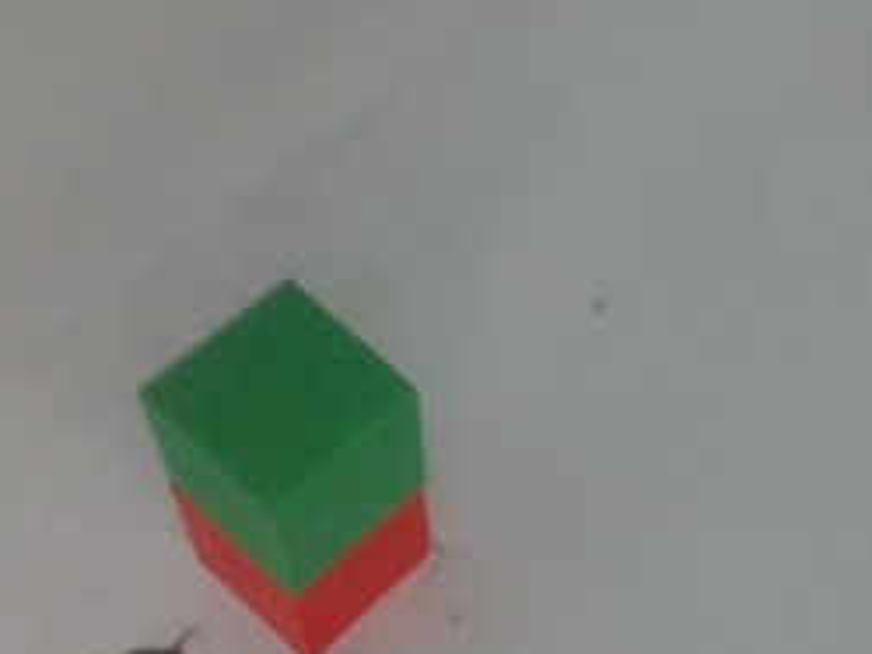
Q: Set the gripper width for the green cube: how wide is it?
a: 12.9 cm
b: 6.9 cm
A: b
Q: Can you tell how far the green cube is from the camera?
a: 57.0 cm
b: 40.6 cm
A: b
